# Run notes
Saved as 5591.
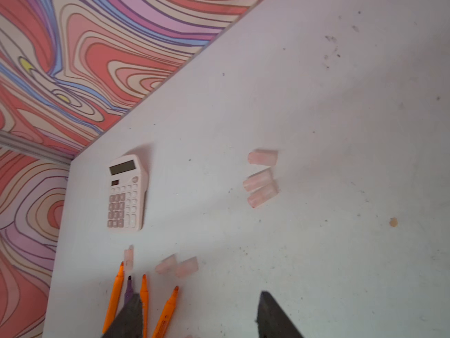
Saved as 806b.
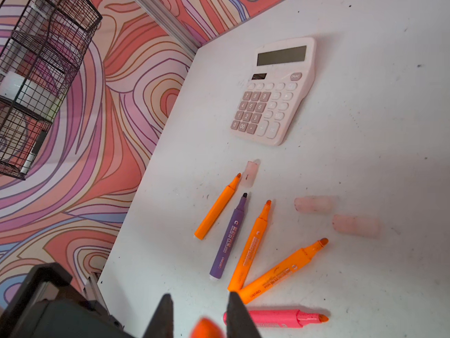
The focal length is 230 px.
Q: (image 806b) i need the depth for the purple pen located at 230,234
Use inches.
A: 12.9 inches
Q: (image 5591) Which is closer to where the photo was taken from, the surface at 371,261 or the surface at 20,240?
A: the surface at 371,261
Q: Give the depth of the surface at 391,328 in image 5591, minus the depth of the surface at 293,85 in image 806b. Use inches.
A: -5.2 inches
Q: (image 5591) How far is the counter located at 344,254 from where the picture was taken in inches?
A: 9.7 inches
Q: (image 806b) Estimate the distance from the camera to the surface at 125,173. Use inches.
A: 26.2 inches
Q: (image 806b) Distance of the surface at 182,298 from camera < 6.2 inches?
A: no
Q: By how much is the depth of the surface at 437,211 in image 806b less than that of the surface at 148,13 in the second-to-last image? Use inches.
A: 9.2 inches
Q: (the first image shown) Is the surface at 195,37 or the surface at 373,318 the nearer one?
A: the surface at 373,318
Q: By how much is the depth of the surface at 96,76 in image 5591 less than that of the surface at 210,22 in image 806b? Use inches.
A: 5.2 inches
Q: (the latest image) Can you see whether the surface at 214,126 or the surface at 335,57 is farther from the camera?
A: the surface at 214,126
